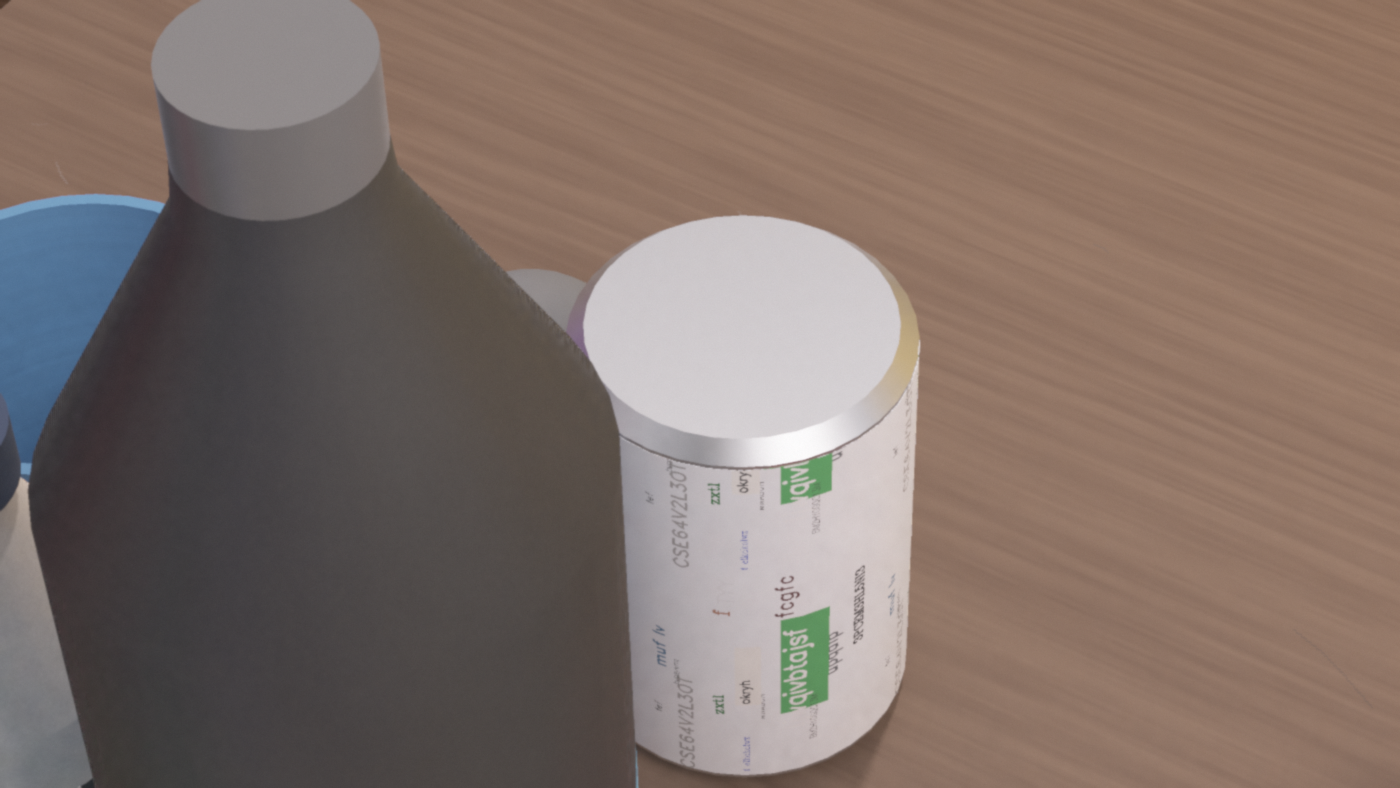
Query: what depth is the spot at pixel (752, 469) at
I need it in centimetres. No need to be exact. Leave out the unit.
Result: 66
Query: Figure out whether the can seen at (759, 486) or the spot at pixel (1399, 610) is nearer the camera.
Result: can seen at (759, 486)
Query: Measured from the camera, is the spot at pixel (1059, 185) farther than the spot at pixel (826, 600)?
Result: yes
Query: Is it the spot at pixel (563, 174) or the spot at pixel (758, 320) that's farther from the camera?
Result: spot at pixel (563, 174)
Query: Find the distance between the spot at pixel (843, 480) and the camera. I need it in centimetres. No need to be exact. Leave out the unit.
Result: 67
Query: Report the point-to-point distance between the can seen at (759, 486) and the spot at pixel (826, 600). I need it in centimetres. No need to be exact. Leave out the unit.
Result: 4
Query: how far is the spot at pixel (752, 469) from the spot at pixel (563, 174) in real life
I need it in centimetres. No need to be exact. Leave out the unit.
Result: 24
